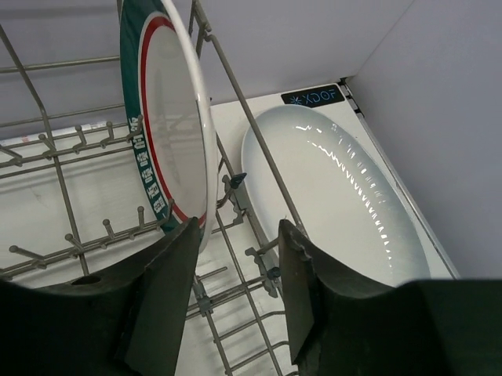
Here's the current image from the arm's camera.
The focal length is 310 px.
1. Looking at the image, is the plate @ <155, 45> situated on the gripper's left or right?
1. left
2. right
1. left
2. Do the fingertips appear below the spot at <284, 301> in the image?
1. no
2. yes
1. no
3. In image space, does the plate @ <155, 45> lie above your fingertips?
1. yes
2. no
1. yes
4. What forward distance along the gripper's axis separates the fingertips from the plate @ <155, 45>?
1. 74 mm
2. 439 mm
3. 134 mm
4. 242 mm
3. 134 mm
